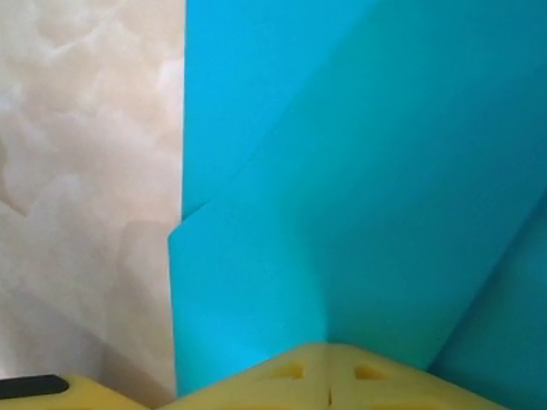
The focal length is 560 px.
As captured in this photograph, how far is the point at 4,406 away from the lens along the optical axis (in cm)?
13.4

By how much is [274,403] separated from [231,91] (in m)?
0.05

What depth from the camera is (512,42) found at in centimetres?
5.7

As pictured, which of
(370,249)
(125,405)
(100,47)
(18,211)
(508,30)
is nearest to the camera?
(508,30)

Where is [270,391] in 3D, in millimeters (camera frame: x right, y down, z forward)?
(0, 25, 76)

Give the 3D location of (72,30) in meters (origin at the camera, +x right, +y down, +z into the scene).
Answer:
(-0.041, -0.036, 0.116)

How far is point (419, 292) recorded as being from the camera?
75mm

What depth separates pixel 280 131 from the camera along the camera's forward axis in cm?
8.6

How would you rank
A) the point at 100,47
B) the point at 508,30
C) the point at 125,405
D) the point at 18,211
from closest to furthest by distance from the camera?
the point at 508,30 → the point at 100,47 → the point at 125,405 → the point at 18,211

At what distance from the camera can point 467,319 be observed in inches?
2.90

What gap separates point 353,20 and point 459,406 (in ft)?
0.17

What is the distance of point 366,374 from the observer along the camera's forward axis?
8.2 centimetres

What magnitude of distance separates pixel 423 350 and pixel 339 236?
0.79 inches

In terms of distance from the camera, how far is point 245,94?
8.9 cm

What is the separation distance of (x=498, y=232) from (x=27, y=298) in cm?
14.8

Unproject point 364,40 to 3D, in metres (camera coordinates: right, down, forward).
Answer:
(0.012, -0.022, 0.070)

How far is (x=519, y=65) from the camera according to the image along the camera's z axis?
57mm

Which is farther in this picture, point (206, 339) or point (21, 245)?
point (21, 245)

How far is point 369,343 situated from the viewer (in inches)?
3.35

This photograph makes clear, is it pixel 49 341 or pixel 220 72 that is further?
pixel 49 341

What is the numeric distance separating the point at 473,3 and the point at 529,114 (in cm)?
1.4

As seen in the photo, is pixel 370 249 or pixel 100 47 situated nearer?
pixel 370 249
